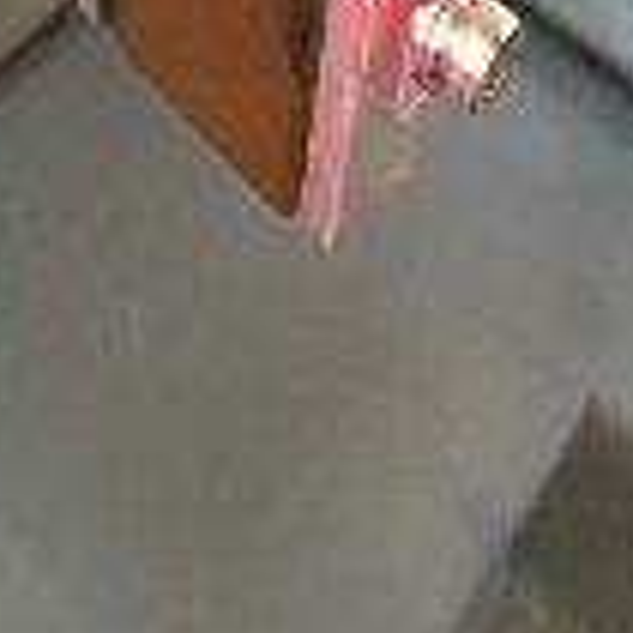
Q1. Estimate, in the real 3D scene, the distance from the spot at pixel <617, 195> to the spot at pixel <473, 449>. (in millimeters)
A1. 98 millimeters.

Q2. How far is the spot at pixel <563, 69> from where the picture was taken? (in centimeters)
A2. 36.5 centimeters.

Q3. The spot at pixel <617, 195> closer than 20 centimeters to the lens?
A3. No.

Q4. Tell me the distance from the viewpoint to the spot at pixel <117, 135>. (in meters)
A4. 0.320 meters.

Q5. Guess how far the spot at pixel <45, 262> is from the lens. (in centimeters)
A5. 29.4 centimeters.

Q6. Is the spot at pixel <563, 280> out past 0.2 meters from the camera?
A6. Yes.

